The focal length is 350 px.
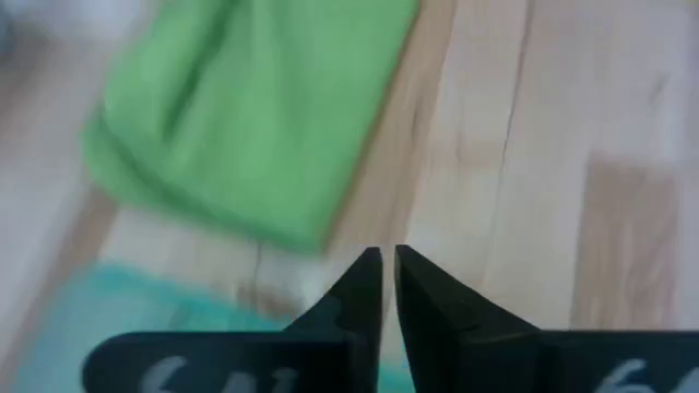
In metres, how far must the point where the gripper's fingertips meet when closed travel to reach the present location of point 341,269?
0.088

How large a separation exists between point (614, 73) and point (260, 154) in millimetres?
222

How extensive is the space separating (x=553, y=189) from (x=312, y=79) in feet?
0.526

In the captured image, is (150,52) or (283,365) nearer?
(283,365)

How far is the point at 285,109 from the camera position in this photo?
0.227 metres

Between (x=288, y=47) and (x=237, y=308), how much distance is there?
172mm

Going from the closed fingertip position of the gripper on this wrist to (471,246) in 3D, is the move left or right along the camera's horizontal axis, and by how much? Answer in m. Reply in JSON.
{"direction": "right", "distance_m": 0.054}

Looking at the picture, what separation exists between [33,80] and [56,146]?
0.066m

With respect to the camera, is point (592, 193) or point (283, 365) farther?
point (592, 193)

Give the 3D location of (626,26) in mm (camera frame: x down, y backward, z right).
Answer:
(-110, -222, 174)

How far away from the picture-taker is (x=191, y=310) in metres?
0.195

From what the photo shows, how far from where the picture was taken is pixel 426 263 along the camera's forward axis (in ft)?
0.298

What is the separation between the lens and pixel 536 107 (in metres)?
0.211

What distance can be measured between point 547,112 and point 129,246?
263 mm

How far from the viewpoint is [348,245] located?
197 millimetres

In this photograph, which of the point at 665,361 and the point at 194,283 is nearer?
the point at 665,361

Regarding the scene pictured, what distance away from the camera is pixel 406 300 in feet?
0.285

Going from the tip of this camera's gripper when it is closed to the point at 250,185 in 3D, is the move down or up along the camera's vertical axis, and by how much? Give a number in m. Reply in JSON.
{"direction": "up", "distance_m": 0.028}

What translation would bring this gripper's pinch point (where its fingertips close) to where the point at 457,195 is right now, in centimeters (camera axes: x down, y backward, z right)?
(-2.1, -9.0, 4.9)

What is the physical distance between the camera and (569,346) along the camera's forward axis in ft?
0.113

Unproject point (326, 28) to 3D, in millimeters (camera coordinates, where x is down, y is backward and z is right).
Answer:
(-118, -244, -18)

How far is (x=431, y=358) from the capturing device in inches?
2.76

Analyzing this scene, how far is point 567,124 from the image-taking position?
206 mm

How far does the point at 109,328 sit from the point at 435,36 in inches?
10.47

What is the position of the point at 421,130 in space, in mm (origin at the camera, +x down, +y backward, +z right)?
(-42, -214, 41)
